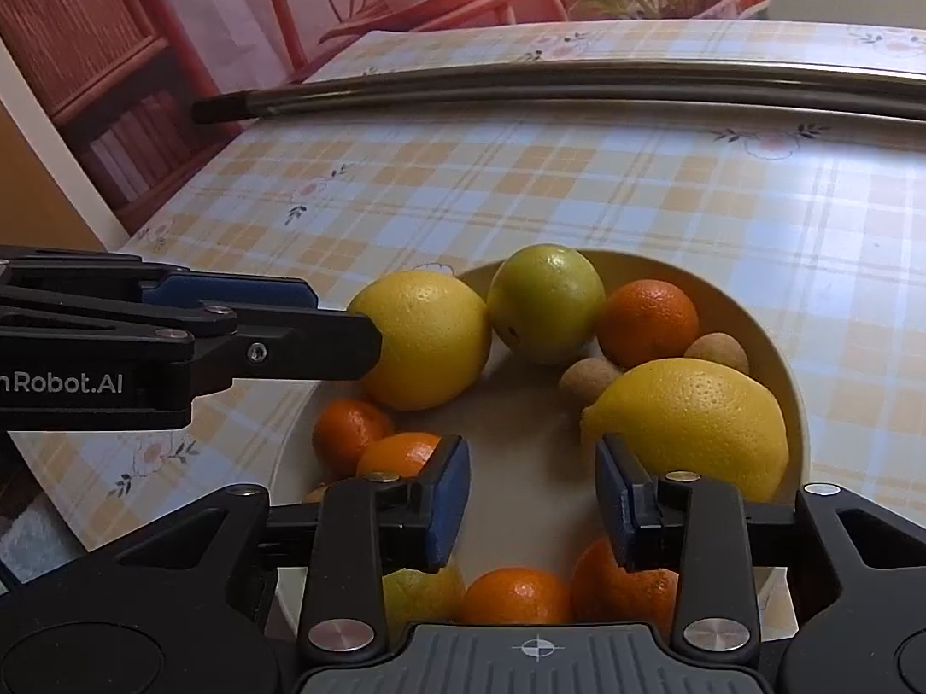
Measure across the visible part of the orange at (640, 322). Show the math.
True span ≈ 3.8 cm
Edge pixels: (597, 334), (695, 308)
Span in pixels = √((695 - 597)² + (334 - 308)²) = 101 px
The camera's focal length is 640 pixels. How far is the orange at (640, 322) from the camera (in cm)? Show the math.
Distance from the camera = focal length · true span / span in pixels = 640 · 3.8 / 101 = 24.1 cm
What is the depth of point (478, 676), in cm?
5.0
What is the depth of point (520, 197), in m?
0.363
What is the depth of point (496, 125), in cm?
43.2
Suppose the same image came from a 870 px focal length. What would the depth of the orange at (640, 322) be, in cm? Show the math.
Distance from the camera = focal length · true span / span in pixels = 870 · 3.8 / 101 = 32.7 cm
